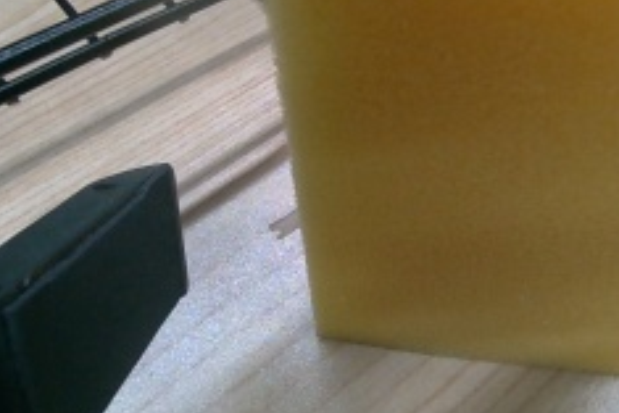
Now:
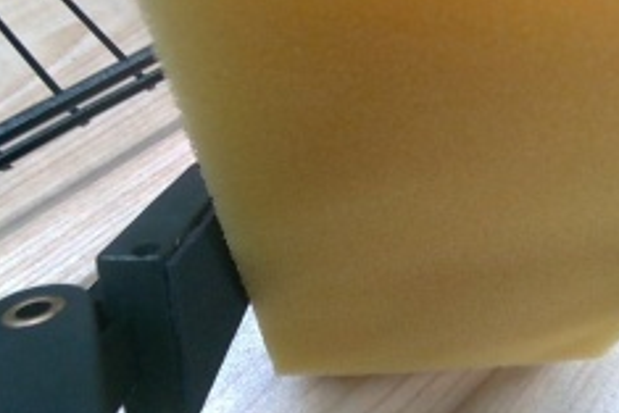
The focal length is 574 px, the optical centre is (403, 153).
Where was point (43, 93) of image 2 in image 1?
[56, 20]
